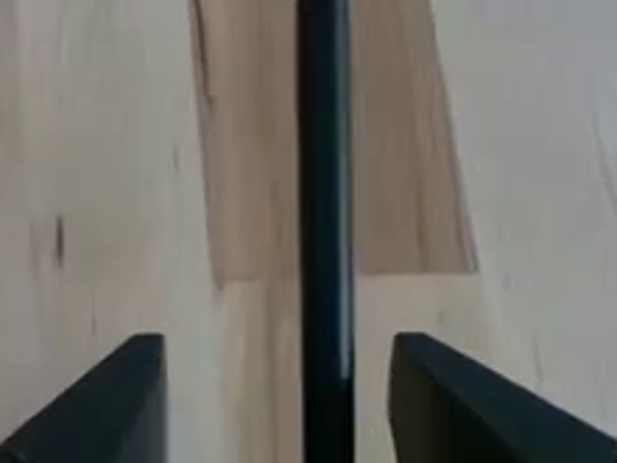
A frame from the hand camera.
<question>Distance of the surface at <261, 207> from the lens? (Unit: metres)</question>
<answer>0.142 m, roughly.</answer>
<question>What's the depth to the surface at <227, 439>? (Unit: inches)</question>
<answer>Estimated at 5.1 in.</answer>
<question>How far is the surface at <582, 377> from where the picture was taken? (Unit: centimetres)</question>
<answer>That's 15.0 cm.</answer>
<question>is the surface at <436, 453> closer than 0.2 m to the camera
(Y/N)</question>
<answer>Y</answer>
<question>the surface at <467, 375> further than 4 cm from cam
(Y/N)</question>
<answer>Y</answer>
